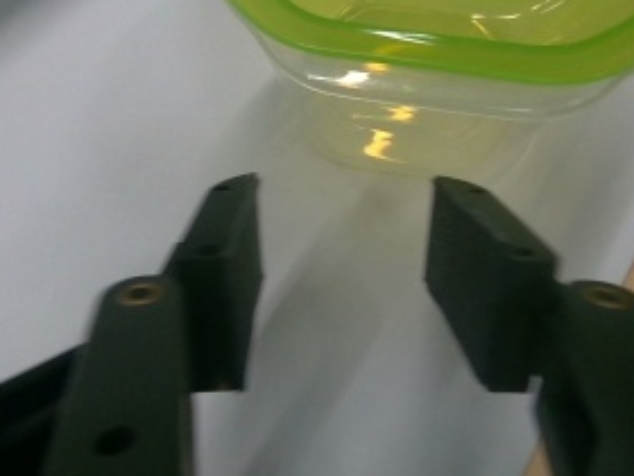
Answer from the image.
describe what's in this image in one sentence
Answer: A clear container with a green rim sits on a light grey surface, just beyond the open black jaws of a gripper.
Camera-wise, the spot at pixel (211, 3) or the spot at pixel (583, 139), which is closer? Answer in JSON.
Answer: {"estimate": "spot at pixel (583, 139)"}
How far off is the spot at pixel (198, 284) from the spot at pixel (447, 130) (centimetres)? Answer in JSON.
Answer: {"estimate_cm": 10.0}
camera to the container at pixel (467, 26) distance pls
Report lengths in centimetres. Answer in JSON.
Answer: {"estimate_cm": 16.6}
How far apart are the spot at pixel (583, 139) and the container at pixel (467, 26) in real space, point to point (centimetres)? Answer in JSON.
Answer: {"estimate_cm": 5.4}
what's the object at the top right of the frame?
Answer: clear container with a green rim
